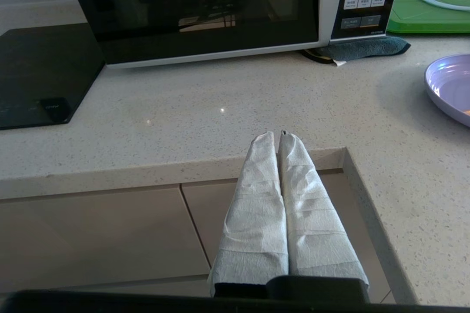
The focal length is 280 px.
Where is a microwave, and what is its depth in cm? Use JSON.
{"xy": [151, 31], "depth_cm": 43.9}
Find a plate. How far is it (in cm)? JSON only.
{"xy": [460, 74], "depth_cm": 41.7}
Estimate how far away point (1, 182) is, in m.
0.332
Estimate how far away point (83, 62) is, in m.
0.543
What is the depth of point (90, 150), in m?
0.364
